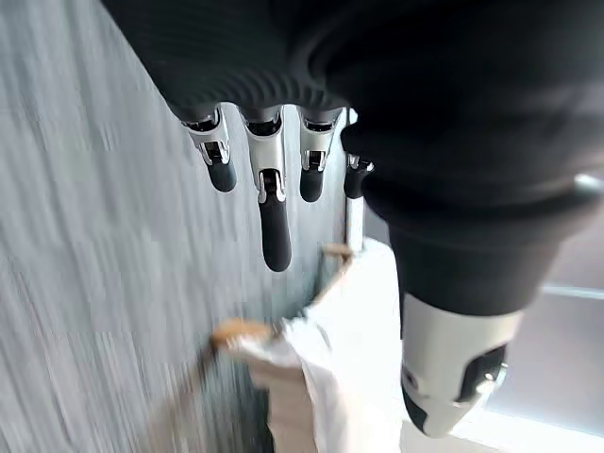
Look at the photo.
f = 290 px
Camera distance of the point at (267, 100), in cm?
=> 9.0 centimeters.
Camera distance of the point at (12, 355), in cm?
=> 47.0 centimeters.
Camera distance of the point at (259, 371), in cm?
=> 77.1 centimeters.
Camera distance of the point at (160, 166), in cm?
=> 64.6 centimeters.
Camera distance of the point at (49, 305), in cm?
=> 50.7 centimeters.
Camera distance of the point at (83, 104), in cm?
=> 51.5 centimeters.
